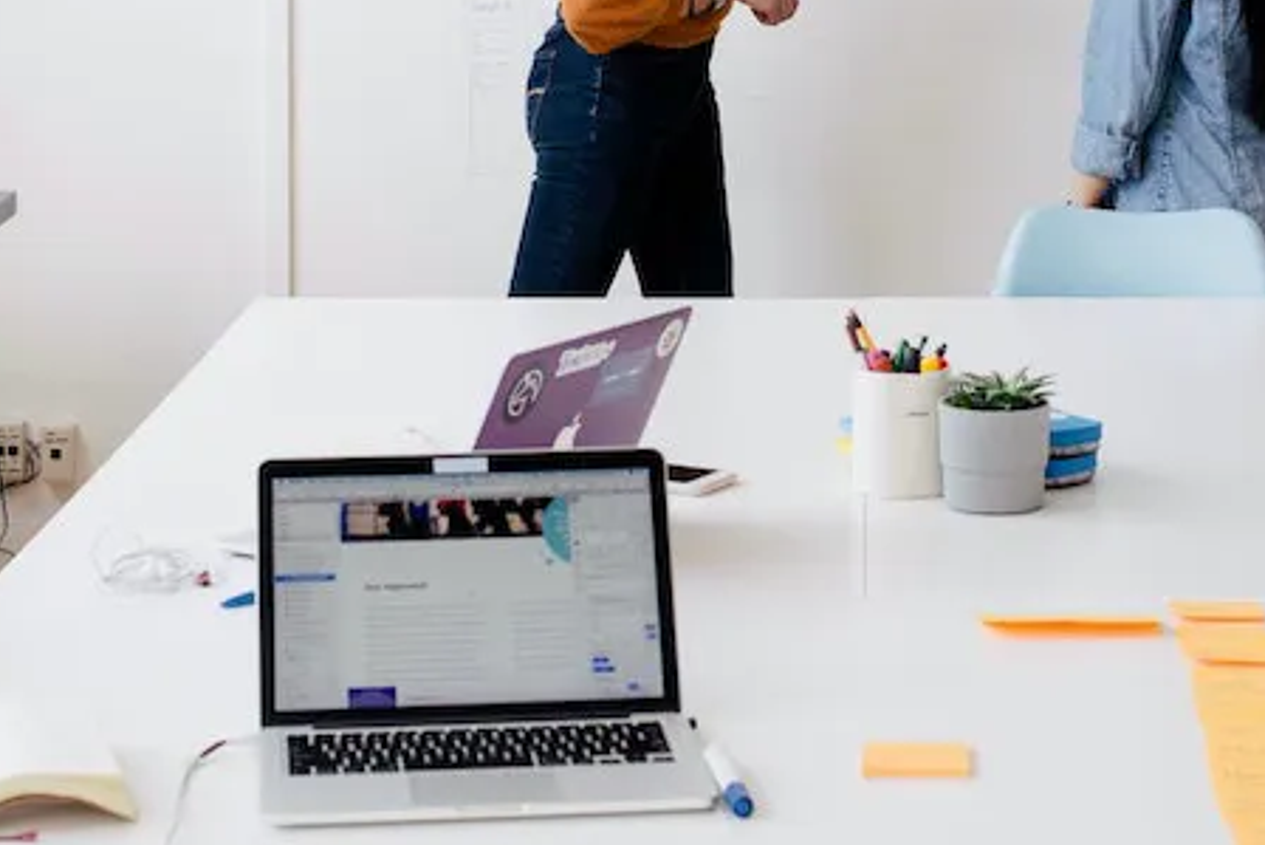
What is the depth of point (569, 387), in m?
2.46
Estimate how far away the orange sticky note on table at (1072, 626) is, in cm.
222.7
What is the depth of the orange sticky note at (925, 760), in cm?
195.2
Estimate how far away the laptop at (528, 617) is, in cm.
206.2
